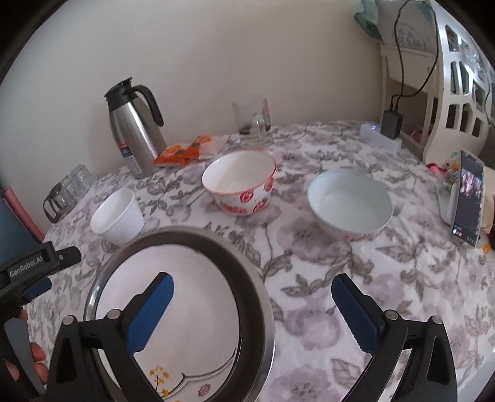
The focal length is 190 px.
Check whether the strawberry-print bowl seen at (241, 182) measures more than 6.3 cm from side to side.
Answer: Yes
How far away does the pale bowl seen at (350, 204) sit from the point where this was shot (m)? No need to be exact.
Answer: 0.25 m
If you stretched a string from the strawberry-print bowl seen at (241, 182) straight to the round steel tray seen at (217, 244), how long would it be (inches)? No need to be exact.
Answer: 7 in
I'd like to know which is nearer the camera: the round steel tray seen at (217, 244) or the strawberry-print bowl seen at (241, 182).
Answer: The round steel tray
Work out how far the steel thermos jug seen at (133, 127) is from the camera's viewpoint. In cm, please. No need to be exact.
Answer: 36 cm
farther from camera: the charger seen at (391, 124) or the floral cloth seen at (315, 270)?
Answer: The charger
